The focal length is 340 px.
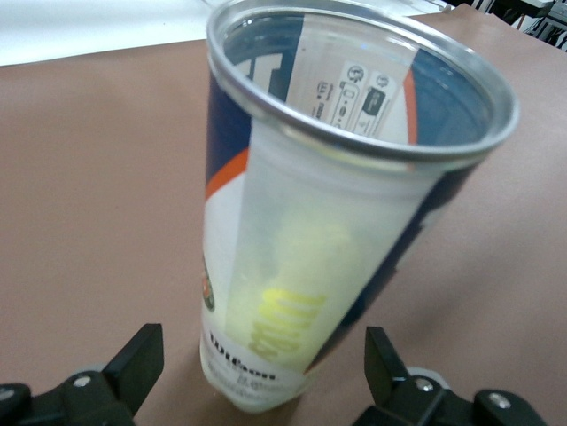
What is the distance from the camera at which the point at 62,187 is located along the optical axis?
0.969 feet

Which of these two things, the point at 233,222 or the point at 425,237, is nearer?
the point at 233,222

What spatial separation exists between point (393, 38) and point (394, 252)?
0.226 feet

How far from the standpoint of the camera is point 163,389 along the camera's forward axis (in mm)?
210

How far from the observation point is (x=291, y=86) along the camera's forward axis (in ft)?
0.384

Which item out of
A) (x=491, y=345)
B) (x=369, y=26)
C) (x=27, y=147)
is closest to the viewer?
(x=369, y=26)

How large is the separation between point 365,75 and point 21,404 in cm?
14.5

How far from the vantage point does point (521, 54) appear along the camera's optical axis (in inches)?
30.62

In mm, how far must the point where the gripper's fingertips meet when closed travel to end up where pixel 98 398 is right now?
80

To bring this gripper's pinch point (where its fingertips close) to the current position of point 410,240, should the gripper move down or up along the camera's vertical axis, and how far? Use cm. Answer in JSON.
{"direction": "up", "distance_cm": 5.7}

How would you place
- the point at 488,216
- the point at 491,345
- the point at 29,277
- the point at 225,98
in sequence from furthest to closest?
the point at 488,216
the point at 491,345
the point at 29,277
the point at 225,98

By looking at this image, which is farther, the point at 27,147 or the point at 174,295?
the point at 27,147

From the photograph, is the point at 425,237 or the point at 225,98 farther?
the point at 425,237

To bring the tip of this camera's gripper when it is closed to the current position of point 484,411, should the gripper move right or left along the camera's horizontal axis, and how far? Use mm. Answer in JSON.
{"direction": "right", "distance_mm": 65}

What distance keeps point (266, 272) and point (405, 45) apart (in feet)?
0.270

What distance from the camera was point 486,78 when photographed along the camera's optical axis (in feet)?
0.300

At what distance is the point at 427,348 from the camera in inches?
10.23

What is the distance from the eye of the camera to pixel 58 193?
291mm

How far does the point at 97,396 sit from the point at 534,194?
49.0 centimetres

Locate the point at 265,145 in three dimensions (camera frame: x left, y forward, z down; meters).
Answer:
(0.004, 0.065, -0.014)

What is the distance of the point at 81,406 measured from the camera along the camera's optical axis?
0.095 m

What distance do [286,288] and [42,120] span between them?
0.372 m

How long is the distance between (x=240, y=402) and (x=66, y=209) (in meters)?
0.214

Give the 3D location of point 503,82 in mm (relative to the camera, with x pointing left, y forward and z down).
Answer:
(-56, 87, -34)

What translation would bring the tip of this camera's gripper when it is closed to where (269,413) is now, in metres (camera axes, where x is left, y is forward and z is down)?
(0.000, 0.047, 0.059)

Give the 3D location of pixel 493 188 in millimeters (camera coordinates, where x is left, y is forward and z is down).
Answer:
(-252, 413, -34)

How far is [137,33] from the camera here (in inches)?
20.47
